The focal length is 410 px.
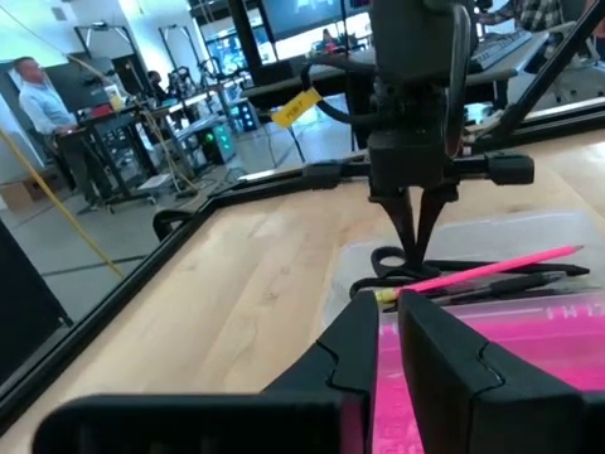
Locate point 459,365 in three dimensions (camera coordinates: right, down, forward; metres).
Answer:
(0.025, 0.022, 0.063)

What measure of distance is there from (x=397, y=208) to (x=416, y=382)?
0.847ft

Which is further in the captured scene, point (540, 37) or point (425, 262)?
point (540, 37)

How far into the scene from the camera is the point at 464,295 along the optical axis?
321 millimetres

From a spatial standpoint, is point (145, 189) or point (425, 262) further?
point (145, 189)

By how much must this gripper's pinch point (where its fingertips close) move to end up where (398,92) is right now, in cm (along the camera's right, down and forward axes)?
(4.1, -10.7, 15.2)

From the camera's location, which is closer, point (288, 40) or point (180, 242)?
point (180, 242)

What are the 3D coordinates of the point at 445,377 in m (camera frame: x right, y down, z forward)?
(0.025, 0.026, 0.067)

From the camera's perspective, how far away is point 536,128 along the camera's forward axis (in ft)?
1.992

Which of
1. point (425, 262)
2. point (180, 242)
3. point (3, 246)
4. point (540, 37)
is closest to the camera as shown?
point (425, 262)

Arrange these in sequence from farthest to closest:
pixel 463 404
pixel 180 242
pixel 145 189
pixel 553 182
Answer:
pixel 145 189 → pixel 180 242 → pixel 553 182 → pixel 463 404

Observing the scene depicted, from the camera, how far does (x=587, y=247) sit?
33.1cm

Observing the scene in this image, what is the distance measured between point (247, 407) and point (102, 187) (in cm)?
489.2

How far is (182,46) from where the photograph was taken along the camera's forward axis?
4755 millimetres

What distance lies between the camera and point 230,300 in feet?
1.514

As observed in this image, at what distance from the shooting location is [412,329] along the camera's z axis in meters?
0.086

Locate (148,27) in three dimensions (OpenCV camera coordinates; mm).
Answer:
(-1688, -2205, 4706)

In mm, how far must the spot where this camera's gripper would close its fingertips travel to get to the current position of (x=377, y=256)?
304

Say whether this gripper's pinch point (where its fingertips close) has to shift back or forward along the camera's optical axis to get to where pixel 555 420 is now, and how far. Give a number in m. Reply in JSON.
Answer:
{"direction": "back", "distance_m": 0.070}

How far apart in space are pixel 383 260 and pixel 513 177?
6.12 inches

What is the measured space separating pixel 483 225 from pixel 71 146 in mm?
4561

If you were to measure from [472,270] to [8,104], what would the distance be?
542.9cm

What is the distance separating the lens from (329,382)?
0.197ft

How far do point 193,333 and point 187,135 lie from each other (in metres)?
4.381

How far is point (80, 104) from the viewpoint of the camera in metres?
4.296

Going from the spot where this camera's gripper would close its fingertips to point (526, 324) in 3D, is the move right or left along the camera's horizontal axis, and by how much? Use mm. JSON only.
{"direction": "right", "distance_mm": 130}

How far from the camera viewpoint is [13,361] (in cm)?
217.0
